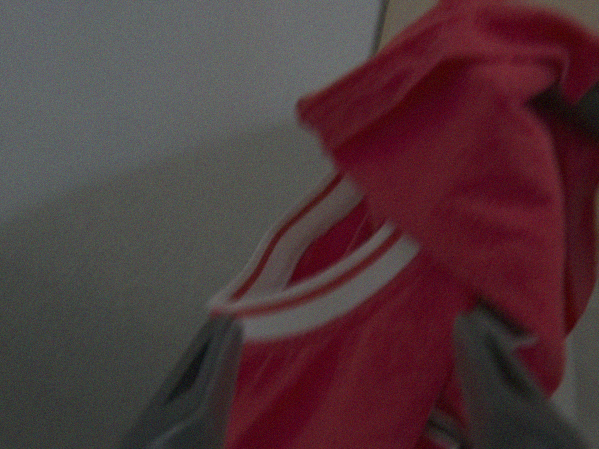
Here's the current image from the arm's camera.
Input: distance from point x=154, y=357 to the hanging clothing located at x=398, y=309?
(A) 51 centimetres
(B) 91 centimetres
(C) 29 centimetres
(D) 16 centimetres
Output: (C) 29 centimetres
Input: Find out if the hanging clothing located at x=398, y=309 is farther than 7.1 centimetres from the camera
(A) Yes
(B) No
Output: (A) Yes
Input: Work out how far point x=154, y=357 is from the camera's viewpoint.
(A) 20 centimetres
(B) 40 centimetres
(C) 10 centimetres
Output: (B) 40 centimetres
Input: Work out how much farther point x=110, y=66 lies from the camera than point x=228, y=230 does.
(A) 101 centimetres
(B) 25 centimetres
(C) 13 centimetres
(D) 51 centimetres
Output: (B) 25 centimetres
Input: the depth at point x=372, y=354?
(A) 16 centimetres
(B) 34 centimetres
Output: (A) 16 centimetres
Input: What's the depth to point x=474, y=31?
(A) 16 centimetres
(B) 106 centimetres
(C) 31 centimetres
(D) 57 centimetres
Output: (A) 16 centimetres
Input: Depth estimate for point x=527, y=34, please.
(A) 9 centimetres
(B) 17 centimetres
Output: (B) 17 centimetres
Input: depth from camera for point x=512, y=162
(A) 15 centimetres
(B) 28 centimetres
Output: (A) 15 centimetres
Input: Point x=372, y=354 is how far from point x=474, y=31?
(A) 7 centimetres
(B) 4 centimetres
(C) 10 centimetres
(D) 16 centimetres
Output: (C) 10 centimetres
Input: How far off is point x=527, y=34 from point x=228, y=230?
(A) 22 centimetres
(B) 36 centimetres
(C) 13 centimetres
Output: (B) 36 centimetres
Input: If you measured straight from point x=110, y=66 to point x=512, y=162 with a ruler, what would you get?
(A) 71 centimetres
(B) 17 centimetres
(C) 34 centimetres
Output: (A) 71 centimetres
